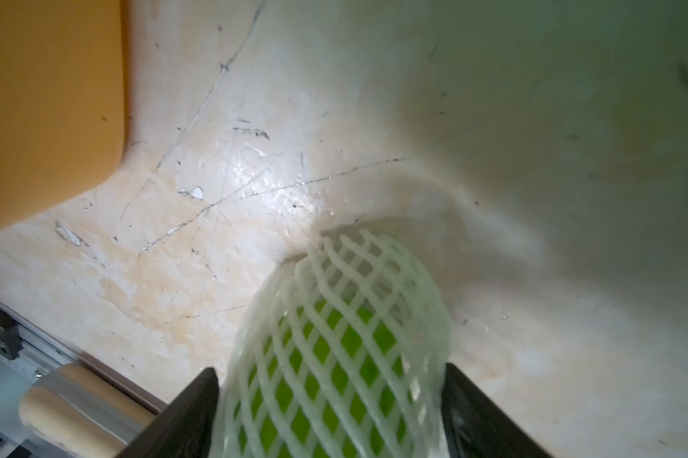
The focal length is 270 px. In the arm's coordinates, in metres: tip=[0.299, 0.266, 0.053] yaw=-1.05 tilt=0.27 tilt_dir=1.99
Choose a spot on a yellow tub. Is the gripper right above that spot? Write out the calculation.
Yellow tub: at (33, 114)
Where the gripper would land: (349, 301)
Error right in the image ≈ -0.094 m
Error up in the image ≈ 0.082 m
Image right, in the arm's axes = (cos(yaw), sin(yaw)) = (cos(-1.05), sin(-1.05)) = (0.498, -0.867)
Image up, in the arm's axes = (-sin(yaw), cos(yaw)) = (0.867, 0.498)
Move = error right × image right + error up × image up = -0.094 × (0.498, -0.867) + 0.082 × (0.867, 0.498) = (0.024, 0.122) m
Target = tip + move = (0.299, 0.266) + (0.024, 0.122) = (0.323, 0.388) m
Length of the move = √(0.024² + 0.122²) = 0.124 m
Lined up (within 0.02 m)? 0.124 ≥ 0.02, so no
